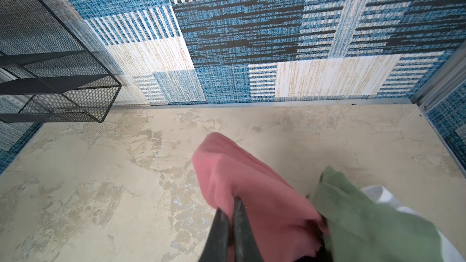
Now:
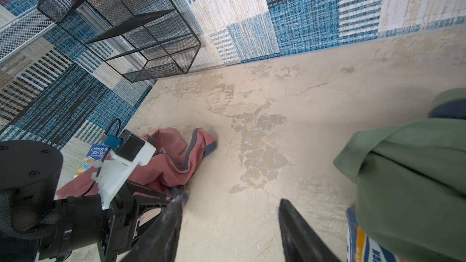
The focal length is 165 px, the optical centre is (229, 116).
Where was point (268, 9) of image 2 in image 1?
[194, 68]
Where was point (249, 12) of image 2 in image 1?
[176, 66]
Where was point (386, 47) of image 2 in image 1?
[279, 113]
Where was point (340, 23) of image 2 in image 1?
[251, 87]
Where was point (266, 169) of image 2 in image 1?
[196, 230]
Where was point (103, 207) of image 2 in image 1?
out of view
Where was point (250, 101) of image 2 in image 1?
[179, 154]
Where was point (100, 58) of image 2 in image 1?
out of view
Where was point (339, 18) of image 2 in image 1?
[250, 85]
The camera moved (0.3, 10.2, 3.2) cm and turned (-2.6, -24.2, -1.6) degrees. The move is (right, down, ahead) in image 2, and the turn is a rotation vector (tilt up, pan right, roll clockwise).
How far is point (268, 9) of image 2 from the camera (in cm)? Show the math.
In image 1: (194, 68)
Lens distortion: small, but non-square pixels can throw off triangulation
Depth ≈ 39.8 cm
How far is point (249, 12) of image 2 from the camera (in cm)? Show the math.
In image 1: (176, 66)
Lens distortion: small, but non-square pixels can throw off triangulation
Depth ≈ 42.0 cm
